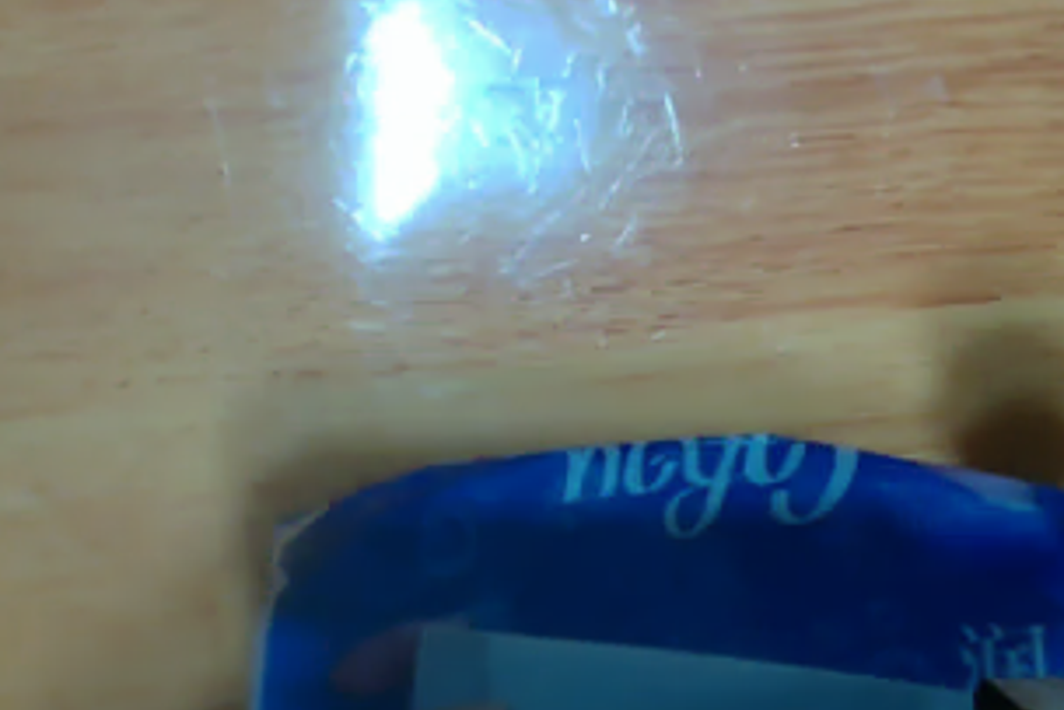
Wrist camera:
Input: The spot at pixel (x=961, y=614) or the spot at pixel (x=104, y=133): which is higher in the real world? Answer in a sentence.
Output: It's the spot at pixel (x=961, y=614).
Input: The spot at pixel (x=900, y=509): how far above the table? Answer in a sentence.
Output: Its height is 29 mm.
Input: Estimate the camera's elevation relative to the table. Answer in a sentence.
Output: It's 257 mm up.
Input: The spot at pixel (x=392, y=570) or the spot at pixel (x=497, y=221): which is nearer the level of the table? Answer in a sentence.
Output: The spot at pixel (x=497, y=221) is lower.
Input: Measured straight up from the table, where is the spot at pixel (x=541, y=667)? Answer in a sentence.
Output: Its height is 45 mm.
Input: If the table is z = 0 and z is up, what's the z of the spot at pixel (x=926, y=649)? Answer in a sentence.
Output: It's 33 mm up.
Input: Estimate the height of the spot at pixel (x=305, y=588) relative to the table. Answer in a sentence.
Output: It's 40 mm up.
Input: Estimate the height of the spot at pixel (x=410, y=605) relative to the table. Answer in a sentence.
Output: It's 39 mm up.
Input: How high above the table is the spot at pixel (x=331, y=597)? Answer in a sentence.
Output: It's 40 mm up.
